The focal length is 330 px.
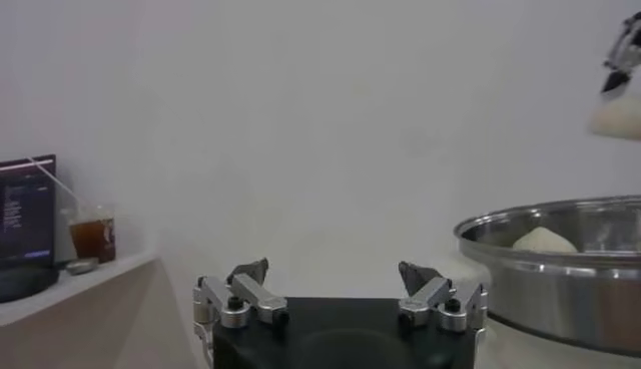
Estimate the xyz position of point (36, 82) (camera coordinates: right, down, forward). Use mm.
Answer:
(-655, -236, 748)

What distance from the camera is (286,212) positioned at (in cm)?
72.1

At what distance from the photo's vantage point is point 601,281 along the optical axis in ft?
0.80

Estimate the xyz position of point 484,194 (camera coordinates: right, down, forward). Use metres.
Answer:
(0.341, 0.017, 0.690)

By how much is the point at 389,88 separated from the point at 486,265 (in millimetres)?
469

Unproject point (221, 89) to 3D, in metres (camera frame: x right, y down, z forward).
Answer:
(-0.219, -0.209, 0.718)

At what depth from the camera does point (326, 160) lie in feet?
2.33

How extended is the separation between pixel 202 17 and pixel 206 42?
55mm

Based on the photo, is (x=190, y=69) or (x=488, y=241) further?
(x=190, y=69)

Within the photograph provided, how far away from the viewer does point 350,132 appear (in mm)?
703

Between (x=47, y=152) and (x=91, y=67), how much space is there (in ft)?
0.73

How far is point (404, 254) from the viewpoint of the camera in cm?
70.9

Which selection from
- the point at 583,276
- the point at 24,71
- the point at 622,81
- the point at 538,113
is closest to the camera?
the point at 583,276

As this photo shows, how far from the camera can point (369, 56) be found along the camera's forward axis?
69.4cm

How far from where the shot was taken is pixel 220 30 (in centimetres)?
71.3

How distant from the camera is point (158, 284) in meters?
0.75

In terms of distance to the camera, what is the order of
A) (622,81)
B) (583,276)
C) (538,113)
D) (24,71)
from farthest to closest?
(24,71) → (538,113) → (622,81) → (583,276)

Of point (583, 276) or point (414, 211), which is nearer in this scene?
point (583, 276)

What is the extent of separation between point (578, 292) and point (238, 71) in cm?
68.2

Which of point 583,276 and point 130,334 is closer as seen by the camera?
point 583,276

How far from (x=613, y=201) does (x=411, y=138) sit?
0.35 metres

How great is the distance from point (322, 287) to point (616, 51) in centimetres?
61.9

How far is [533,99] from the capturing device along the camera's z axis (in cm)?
67.4
